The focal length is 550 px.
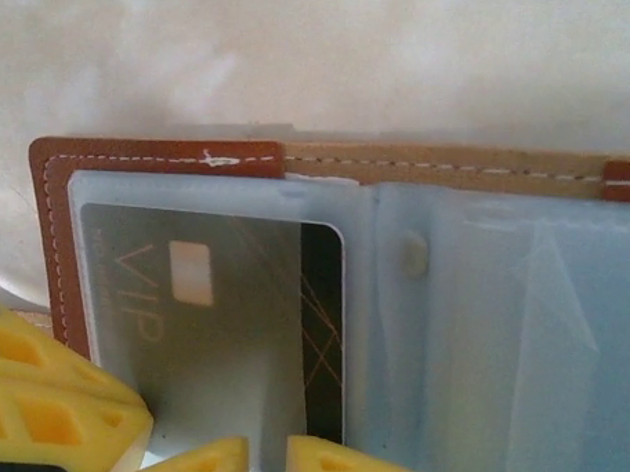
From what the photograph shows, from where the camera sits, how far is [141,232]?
0.311ft

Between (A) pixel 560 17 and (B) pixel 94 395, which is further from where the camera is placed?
(B) pixel 94 395

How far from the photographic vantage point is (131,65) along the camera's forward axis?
0.320 feet

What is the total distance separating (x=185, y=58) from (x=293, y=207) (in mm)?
35

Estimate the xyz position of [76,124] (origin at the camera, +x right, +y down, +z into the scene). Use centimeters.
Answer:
(-4.8, -2.2, 10.6)

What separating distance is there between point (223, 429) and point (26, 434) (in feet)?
0.11

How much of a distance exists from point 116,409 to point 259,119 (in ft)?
0.19

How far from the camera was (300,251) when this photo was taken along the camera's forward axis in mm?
81

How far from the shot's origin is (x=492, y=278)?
7.2 centimetres

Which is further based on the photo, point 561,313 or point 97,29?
point 97,29

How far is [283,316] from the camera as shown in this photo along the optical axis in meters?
0.09

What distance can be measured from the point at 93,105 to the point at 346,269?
2.42 inches

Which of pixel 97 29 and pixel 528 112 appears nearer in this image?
pixel 528 112

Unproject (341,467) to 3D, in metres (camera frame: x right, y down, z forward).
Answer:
(0.004, 0.033, 0.077)

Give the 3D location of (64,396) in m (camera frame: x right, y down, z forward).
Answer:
(-0.042, 0.027, 0.087)

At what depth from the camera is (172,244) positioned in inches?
3.62

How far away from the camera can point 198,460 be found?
0.255 ft

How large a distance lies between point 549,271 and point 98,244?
3.04 inches

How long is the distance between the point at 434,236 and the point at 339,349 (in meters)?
0.02

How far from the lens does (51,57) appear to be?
10.5 cm

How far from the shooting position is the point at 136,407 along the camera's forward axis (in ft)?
0.33
